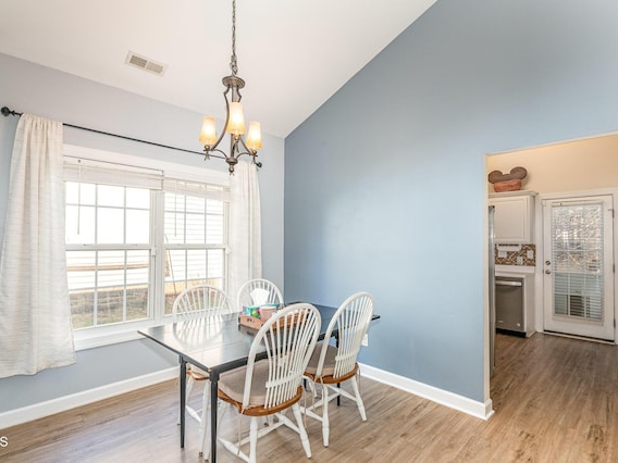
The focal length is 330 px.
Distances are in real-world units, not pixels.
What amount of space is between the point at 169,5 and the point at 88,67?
871 millimetres

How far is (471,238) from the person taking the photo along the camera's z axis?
2.64 meters

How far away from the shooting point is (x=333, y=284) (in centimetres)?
375

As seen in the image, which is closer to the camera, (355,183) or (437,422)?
(437,422)

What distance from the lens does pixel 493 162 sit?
530 centimetres

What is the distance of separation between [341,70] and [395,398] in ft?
10.5

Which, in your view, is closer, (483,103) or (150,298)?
(483,103)

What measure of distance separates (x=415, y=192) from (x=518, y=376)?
216 cm

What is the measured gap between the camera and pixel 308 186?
405 cm

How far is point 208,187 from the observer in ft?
12.0

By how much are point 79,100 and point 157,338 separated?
2.09 meters

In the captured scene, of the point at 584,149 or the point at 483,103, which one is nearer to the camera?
the point at 483,103

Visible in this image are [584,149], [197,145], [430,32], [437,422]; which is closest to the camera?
[437,422]

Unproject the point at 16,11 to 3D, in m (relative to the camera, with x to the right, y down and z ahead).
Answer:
(-1.91, -1.45, 2.25)

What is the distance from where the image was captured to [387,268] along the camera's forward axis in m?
3.22

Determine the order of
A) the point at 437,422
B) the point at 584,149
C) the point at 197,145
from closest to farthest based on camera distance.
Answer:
the point at 437,422
the point at 197,145
the point at 584,149

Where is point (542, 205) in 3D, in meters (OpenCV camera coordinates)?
(3.46, -0.38, 4.82)

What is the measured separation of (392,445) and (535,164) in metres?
4.57

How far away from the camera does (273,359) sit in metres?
1.84

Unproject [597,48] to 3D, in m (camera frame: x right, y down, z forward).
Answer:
(1.87, -1.19, 2.10)

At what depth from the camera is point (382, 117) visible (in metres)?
3.29

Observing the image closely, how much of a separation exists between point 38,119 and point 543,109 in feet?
12.1

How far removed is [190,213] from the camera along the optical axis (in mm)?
3591
